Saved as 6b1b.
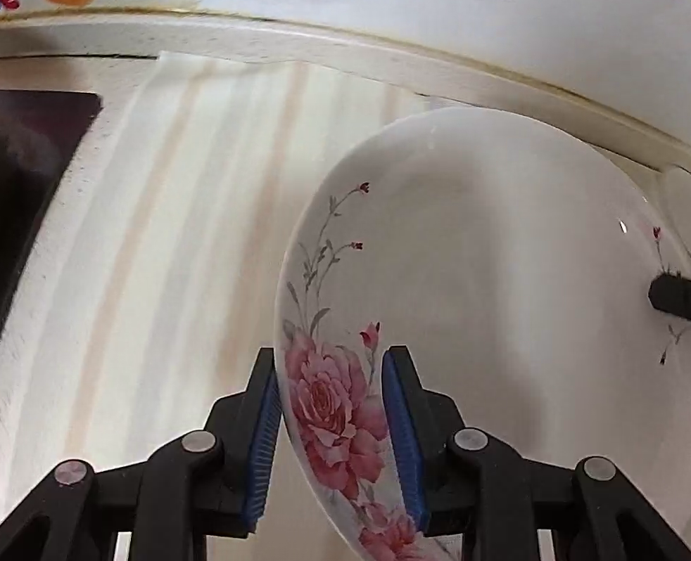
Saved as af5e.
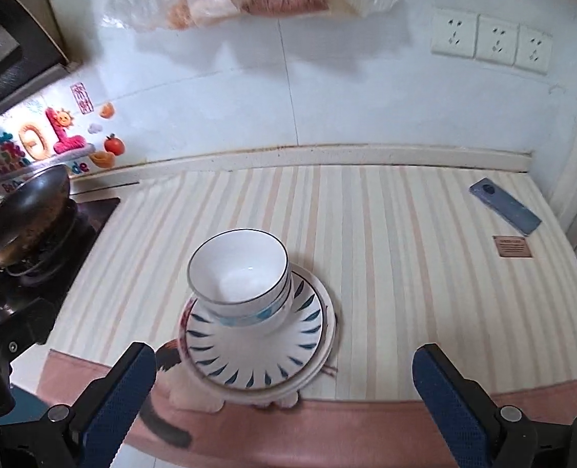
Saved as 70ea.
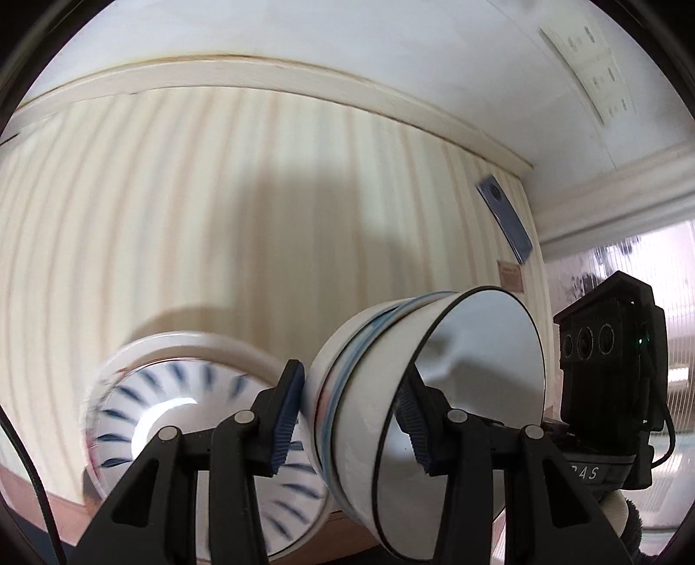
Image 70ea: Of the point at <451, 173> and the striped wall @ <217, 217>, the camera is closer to the striped wall @ <217, 217>.
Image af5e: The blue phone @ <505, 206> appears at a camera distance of 511 mm.
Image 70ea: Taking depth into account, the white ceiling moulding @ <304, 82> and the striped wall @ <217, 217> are 208 mm apart.
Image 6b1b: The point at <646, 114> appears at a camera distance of 358 mm.
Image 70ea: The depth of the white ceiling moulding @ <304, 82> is 250 mm.
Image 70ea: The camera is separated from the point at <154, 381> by 152 mm.
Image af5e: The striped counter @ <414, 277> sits 447 mm from the camera.
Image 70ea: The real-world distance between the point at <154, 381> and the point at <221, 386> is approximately 55 mm.
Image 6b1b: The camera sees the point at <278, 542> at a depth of 219 mm.
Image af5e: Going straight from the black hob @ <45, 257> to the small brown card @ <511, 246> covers 898 mm.
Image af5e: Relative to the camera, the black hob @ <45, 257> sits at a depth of 514 mm.
